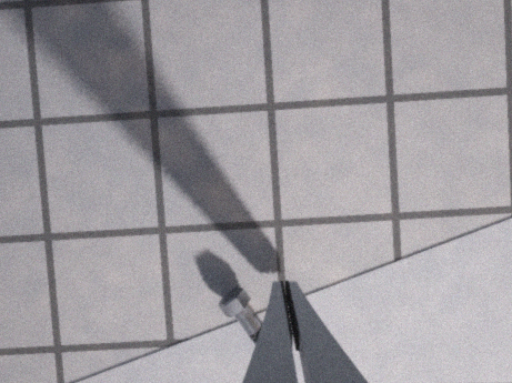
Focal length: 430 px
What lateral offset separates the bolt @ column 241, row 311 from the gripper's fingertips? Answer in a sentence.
Laterally, the bolt @ column 241, row 311 lies away from the gripper tips by 0.6 inches to the left.
